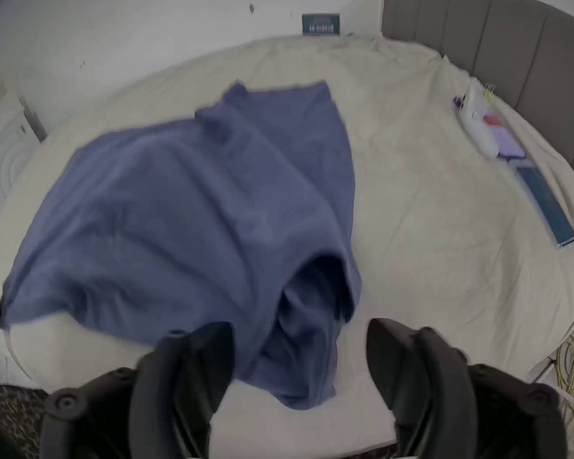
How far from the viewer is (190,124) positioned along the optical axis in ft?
1.14

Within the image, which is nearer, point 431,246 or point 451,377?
point 451,377

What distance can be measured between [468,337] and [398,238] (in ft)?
0.35

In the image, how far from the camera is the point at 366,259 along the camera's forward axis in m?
0.17

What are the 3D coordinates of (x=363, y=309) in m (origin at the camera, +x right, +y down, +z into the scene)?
(0.058, 0.063, 0.156)

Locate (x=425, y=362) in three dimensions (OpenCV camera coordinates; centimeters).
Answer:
(5.3, 5.2, 6.3)

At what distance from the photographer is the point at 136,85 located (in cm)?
67.0

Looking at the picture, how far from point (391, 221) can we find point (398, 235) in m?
0.01

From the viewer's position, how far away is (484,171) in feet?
0.64

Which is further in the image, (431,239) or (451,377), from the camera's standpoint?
(431,239)

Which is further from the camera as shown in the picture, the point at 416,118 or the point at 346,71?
the point at 346,71

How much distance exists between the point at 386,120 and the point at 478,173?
0.471 feet

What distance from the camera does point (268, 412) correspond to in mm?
125

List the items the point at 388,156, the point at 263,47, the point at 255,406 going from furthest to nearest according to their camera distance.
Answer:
the point at 263,47
the point at 388,156
the point at 255,406

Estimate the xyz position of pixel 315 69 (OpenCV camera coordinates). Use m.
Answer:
(0.055, -0.337, 0.378)

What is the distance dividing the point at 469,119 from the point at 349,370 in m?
0.36

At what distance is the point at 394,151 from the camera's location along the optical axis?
0.22 meters

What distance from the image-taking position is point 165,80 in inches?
21.36

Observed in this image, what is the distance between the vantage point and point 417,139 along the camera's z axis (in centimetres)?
23.1

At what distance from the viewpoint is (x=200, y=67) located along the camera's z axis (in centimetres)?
54.6

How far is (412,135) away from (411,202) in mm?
116

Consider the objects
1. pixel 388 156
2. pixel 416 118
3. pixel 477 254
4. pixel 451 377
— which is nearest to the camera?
pixel 451 377

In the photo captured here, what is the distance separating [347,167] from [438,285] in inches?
6.00
